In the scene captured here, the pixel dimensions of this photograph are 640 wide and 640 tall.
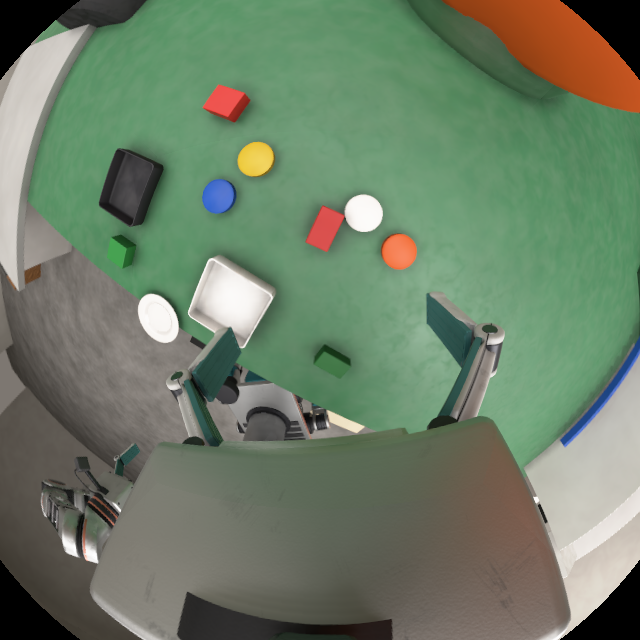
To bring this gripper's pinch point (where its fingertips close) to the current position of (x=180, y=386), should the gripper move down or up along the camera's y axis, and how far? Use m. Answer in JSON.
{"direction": "down", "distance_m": 0.034}

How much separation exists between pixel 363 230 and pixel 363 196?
2.15 inches

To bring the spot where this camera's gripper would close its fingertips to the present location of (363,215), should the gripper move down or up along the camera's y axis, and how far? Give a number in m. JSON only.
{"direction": "up", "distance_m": 0.165}

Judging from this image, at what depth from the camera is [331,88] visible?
262 millimetres

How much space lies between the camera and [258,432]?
2.672 feet

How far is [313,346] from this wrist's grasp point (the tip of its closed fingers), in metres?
0.30

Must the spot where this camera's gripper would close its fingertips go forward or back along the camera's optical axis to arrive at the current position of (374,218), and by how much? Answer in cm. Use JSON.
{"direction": "forward", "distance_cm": 17.5}

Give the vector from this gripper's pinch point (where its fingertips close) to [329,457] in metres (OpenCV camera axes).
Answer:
(-0.004, 0.027, -0.126)

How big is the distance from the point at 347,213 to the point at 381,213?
0.05 metres

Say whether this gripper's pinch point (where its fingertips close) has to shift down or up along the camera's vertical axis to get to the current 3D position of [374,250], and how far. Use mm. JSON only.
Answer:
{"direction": "up", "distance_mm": 120}

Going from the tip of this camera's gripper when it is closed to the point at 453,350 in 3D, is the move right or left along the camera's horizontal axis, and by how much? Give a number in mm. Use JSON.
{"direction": "right", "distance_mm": 71}

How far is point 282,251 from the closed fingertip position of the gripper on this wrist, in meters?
0.26

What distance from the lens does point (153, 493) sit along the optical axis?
39 mm

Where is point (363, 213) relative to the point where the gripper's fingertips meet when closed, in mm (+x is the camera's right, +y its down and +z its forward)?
(62, -168, 172)

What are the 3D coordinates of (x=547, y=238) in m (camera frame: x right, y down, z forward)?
(0.497, -0.178, 0.337)

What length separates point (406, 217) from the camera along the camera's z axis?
35.7cm

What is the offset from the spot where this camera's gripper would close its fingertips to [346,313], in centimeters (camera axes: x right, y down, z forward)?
(4.2, -1.5, 26.5)

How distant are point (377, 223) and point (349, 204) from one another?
0.05 m

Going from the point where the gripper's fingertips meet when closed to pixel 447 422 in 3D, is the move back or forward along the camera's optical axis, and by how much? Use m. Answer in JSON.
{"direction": "back", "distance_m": 0.121}

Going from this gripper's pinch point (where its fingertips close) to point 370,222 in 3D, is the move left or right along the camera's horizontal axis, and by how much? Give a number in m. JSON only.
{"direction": "right", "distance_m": 0.073}
